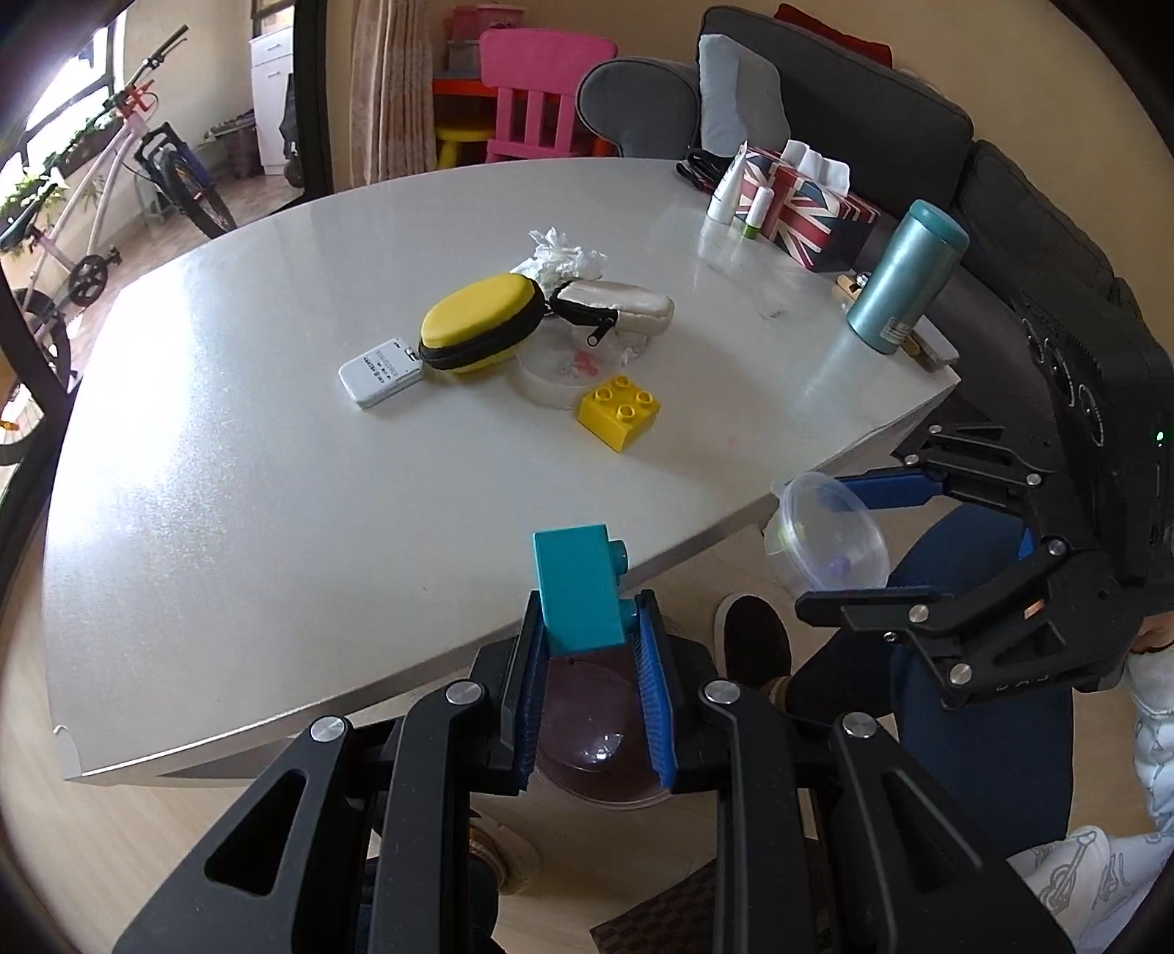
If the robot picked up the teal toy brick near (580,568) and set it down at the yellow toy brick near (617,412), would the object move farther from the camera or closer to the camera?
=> farther
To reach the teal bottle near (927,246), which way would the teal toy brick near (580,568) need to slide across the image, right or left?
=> right
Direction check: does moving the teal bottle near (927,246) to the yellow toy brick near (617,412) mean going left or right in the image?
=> left
